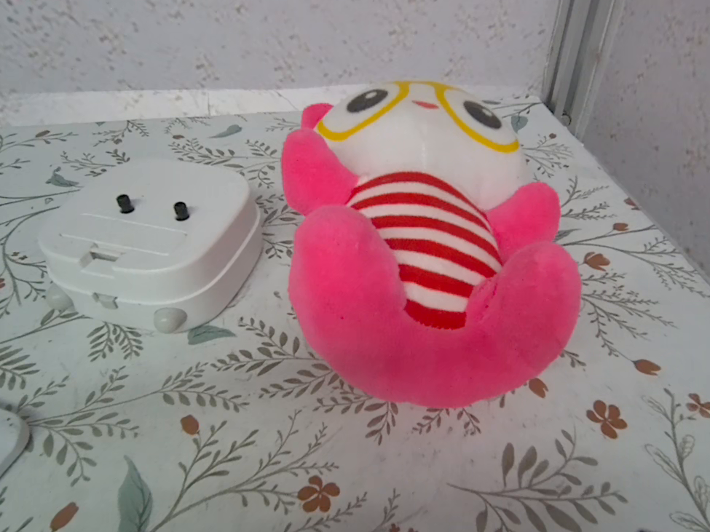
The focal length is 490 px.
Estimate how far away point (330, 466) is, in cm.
19.7
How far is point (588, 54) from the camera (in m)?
0.471
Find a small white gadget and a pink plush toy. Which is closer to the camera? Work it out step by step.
Small white gadget: pixel (153, 243), depth ≈ 23.2 cm
Pink plush toy: pixel (435, 279), depth ≈ 18.6 cm
Compare the depths: 18.6 < 23.2
Closer: pink plush toy
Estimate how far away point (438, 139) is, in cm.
23.0
